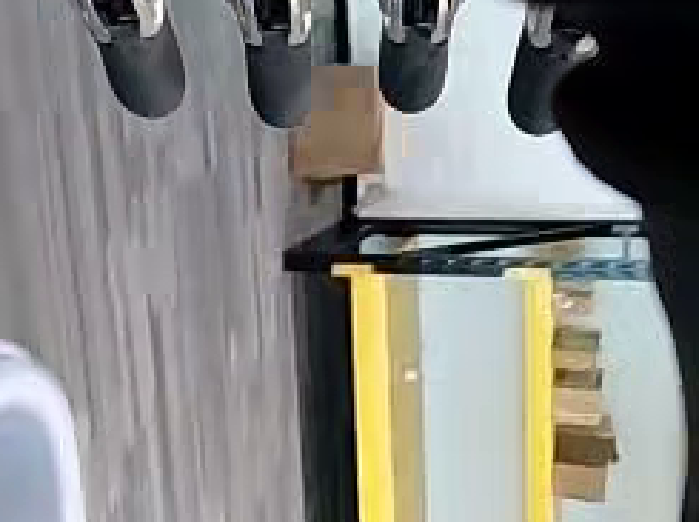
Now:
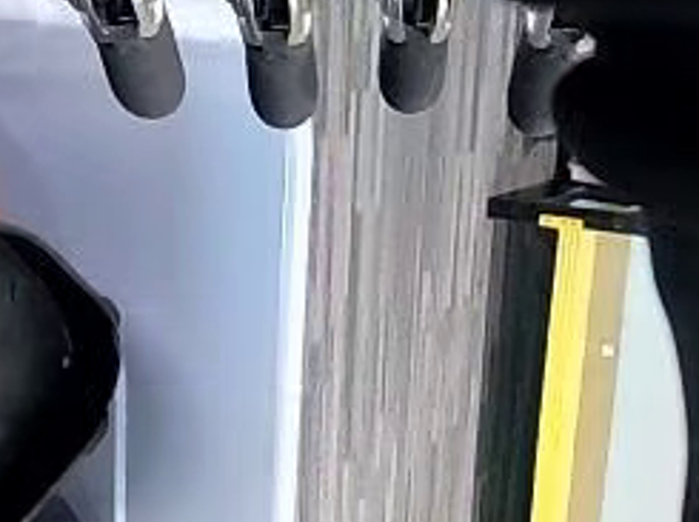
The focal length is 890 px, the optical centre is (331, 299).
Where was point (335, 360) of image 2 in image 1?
[150, 448]
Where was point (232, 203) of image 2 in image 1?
[13, 508]
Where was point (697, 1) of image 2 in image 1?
on the gripper
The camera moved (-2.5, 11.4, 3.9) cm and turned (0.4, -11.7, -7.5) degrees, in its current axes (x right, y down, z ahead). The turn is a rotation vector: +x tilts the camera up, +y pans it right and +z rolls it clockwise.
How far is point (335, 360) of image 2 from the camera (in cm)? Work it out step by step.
Same point in image 1: (150, 448)
Lens distortion: small
With the camera's turn undone = (150, 448) rotated by (-0.4, 11.7, 7.5) degrees = (316, 438)
Shift in y = 438 - 360 = 78 px
Pixels from centre = 438 - 299 = 139 px
Depth = (focal length × move down - pixels from centre × move ahead) / shift = (890 × 11.4 - 139 × 3.9) / 78 = (10146 - 542.1) / 78 = 9603.9 / 78 = 123.1 cm
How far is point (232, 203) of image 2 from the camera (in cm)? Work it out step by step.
Same point in image 1: (13, 508)
Lens distortion: small
With the camera's turn undone = (13, 508) rotated by (-0.4, 11.7, 7.5) degrees = (183, 474)
Shift in y = 474 - 203 = 271 px
Pixels from centre = 474 - 299 = 175 px
Depth = (focal length × move down - pixels from centre × move ahead) / shift = (890 × 11.4 - 175 × 3.9) / 271 = (10146 - 682.5) / 271 = 9463.5 / 271 = 34.9 cm
